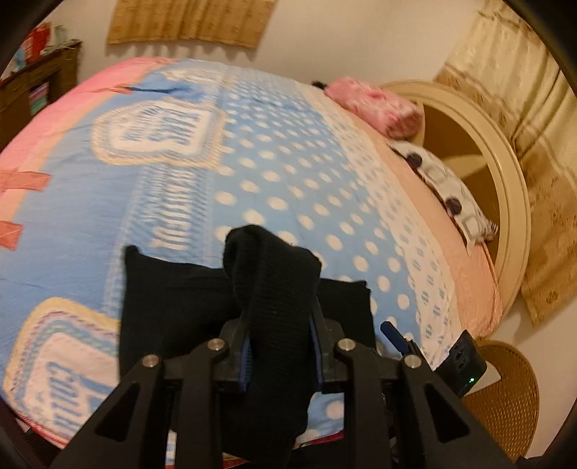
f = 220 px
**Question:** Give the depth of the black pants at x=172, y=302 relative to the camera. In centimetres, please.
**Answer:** About 21.0 centimetres.

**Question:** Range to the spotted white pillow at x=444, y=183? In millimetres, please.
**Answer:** 718 millimetres.

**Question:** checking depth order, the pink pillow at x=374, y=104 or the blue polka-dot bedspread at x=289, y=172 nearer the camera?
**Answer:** The blue polka-dot bedspread is nearer the lens.

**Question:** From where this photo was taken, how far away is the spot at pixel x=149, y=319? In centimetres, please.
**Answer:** Somewhere near 19.4 centimetres.

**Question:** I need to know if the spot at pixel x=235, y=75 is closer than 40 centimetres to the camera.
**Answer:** no

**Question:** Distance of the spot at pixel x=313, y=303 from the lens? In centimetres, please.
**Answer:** The depth is 10.0 centimetres.

